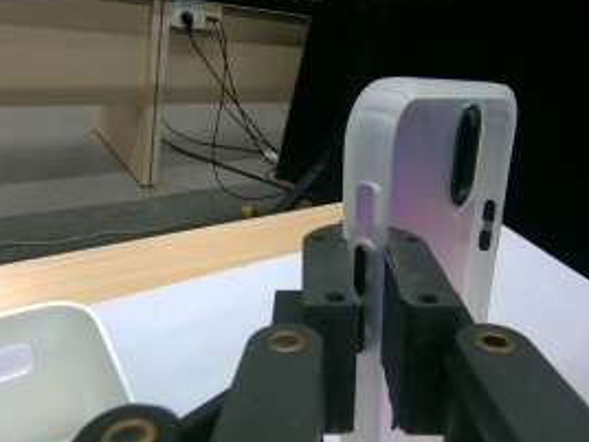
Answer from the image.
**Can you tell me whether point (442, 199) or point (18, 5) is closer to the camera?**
Point (442, 199).

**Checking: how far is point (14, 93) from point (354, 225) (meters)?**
1.54 m.

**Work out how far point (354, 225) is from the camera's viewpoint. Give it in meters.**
0.10 m.

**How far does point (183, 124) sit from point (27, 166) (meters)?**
0.65 m.

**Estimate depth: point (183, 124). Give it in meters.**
2.13 m.

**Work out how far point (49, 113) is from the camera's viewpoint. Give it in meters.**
2.11 m.

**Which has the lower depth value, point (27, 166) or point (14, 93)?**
Point (14, 93).

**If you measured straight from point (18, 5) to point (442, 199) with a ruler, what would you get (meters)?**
1.43 m.

